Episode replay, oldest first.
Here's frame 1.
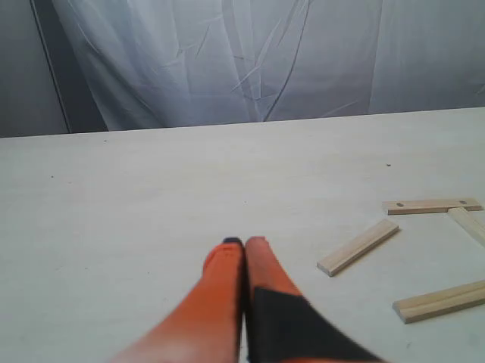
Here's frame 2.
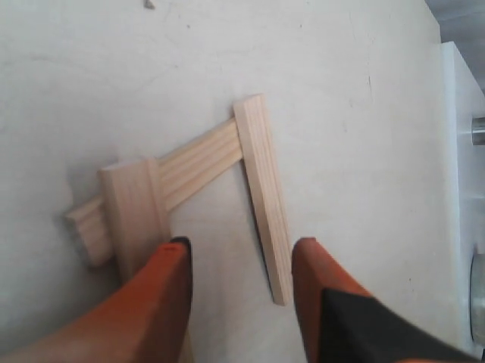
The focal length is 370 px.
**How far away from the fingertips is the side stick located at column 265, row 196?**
~0.070 metres

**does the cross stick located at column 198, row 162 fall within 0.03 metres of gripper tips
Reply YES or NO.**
NO

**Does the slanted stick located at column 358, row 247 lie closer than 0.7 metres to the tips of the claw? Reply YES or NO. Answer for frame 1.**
YES

